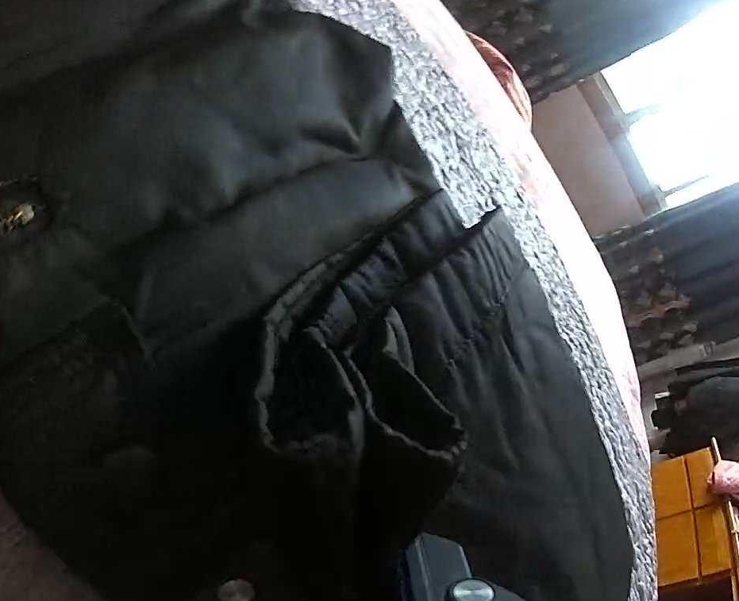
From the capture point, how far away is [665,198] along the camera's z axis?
290.3 centimetres

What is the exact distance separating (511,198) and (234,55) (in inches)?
17.41

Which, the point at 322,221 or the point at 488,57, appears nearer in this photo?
the point at 322,221

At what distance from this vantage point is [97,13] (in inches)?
4.44

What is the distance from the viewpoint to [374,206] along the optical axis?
18.6cm

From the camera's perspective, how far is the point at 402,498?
79 millimetres

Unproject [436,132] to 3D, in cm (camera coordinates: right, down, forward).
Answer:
(5.8, -14.7, 40.7)

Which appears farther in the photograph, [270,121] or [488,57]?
[488,57]

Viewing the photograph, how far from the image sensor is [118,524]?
0.297ft

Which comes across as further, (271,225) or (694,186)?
(694,186)

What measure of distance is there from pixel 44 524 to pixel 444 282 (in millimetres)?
148

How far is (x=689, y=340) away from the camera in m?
3.089

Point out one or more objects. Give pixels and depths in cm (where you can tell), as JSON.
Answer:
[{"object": "bunched leg cuffs", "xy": [356, 418]}, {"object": "pants", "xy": [70, 140], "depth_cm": 10.1}]

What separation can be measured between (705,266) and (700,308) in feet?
1.074

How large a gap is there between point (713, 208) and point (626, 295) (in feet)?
3.034

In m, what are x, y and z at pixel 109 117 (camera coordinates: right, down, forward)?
(-0.066, -0.051, 0.109)

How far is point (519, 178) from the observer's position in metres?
0.699

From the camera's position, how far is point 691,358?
2.999m
